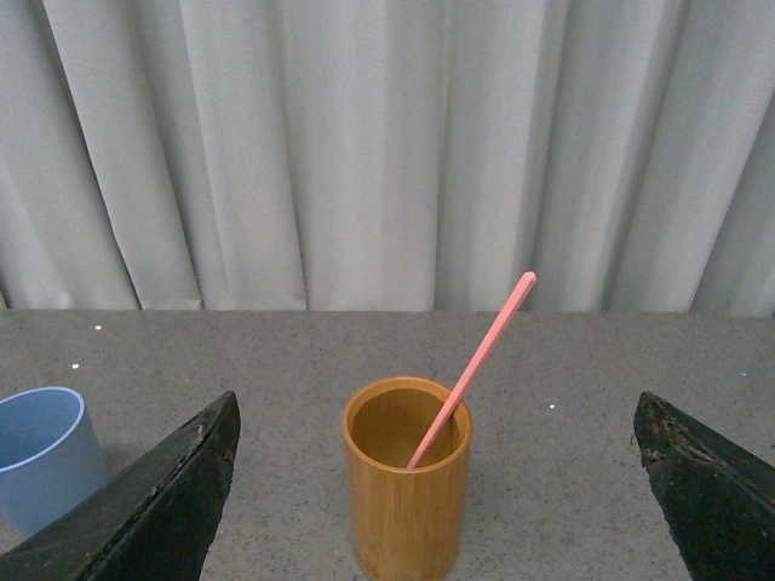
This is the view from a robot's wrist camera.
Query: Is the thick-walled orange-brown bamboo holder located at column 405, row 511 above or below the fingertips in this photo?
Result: The thick-walled orange-brown bamboo holder located at column 405, row 511 appears below the fingertips in the photo.
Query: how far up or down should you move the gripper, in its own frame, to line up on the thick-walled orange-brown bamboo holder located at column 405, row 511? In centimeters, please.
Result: The gripper should go 18.3cm down.
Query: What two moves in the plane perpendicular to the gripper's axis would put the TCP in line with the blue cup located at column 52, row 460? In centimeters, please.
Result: To center the blue cup located at column 52, row 460 on the tool axis, the gripper moves 23.2cm to the left and 18.5cm down.
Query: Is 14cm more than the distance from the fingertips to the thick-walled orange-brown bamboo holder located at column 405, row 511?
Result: no
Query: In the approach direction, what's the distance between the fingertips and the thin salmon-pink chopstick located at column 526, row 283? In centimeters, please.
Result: Approx. 17.4cm.
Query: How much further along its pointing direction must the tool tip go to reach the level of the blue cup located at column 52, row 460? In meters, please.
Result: I'd say 0.144m.
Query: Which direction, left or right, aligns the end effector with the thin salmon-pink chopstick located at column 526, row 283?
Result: Right, that's it.
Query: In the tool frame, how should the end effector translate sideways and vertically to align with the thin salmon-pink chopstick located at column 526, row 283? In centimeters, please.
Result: It's 7.3cm to the right and 6.6cm down in the gripper's frame.
